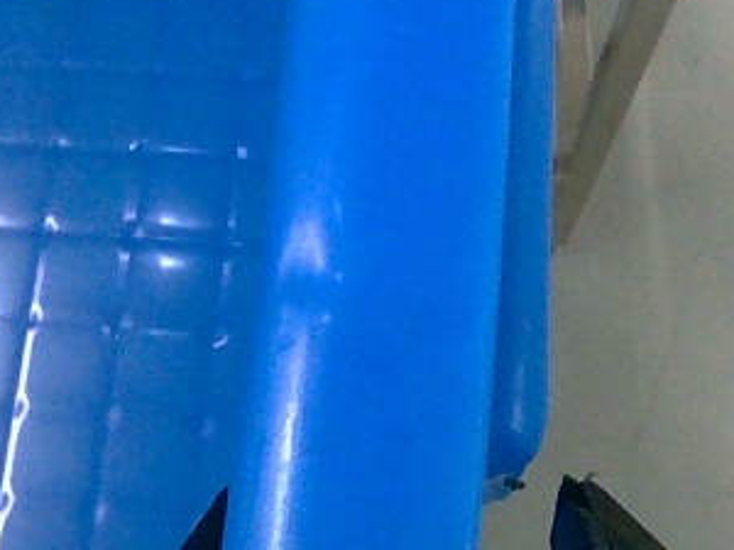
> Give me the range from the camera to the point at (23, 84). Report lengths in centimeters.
24.1cm
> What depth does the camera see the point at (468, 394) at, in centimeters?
7.1cm
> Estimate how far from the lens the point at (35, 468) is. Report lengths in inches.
8.5in
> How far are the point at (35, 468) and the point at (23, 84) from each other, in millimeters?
95mm
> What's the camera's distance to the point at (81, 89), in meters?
0.240m
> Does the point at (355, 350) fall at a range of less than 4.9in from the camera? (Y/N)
Y
